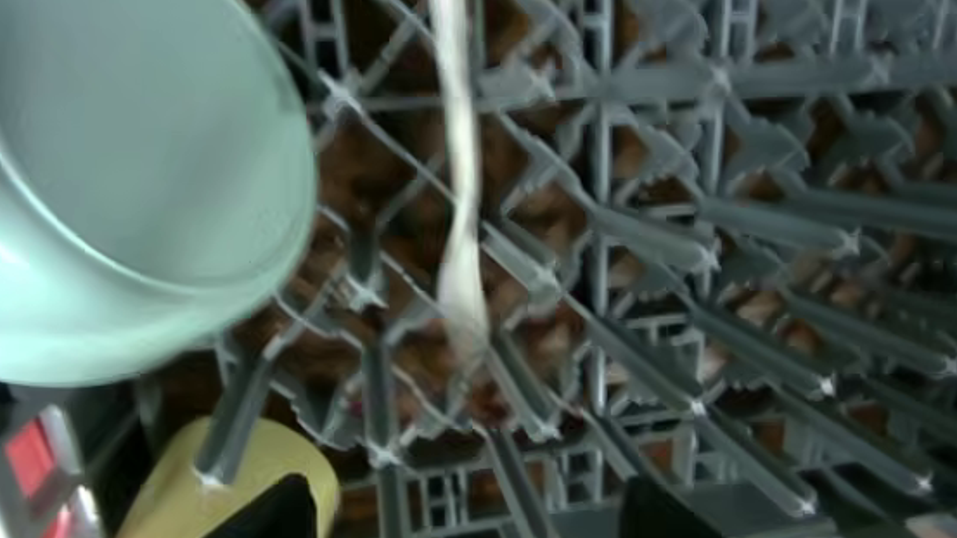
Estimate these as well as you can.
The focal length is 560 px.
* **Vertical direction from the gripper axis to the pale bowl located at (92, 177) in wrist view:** up
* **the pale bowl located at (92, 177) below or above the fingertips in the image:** above
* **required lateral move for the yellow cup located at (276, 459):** left
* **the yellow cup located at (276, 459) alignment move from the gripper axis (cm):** 7.4 to the left / 7.6 down
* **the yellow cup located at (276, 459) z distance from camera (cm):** 21.5
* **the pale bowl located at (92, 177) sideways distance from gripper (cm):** 7.5 to the left
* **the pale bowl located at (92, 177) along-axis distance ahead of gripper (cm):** 3.8
